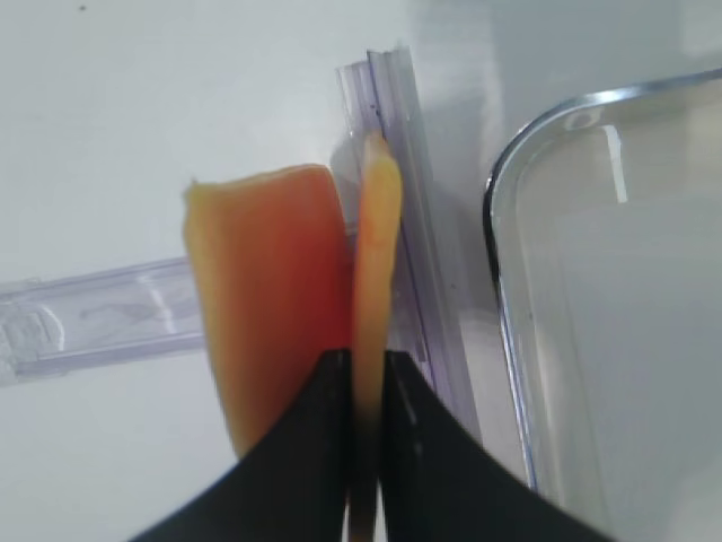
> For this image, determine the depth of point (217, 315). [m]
0.091 m.
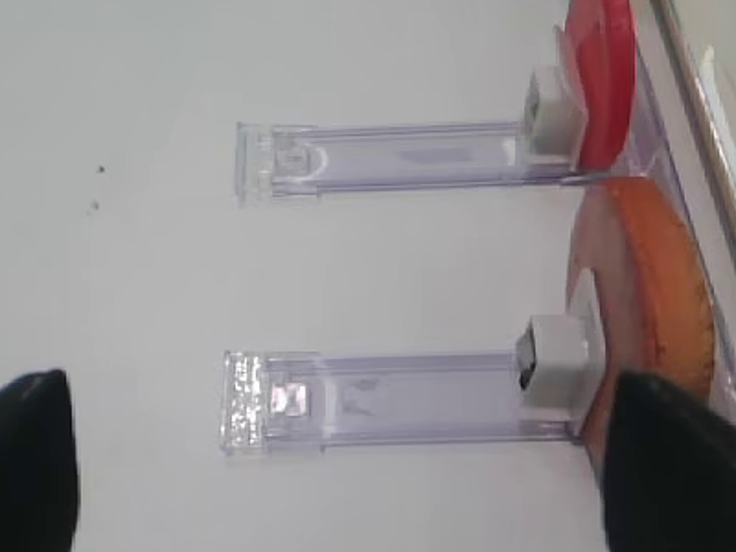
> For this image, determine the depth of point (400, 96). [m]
0.415 m.
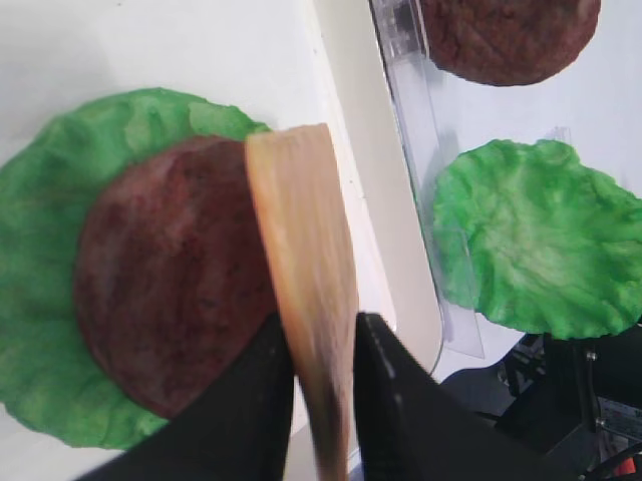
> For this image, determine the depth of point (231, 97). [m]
0.193 m.
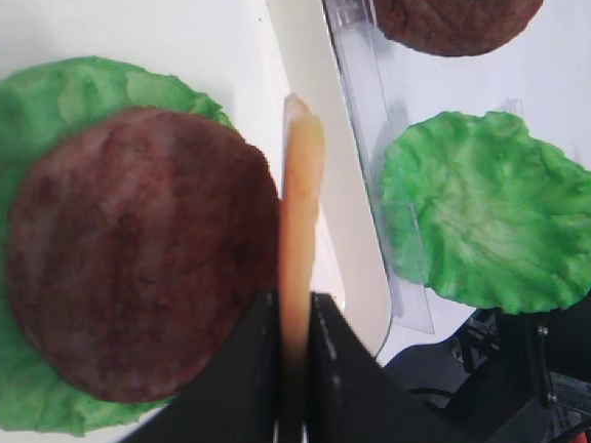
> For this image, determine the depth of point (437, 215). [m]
0.278 m.
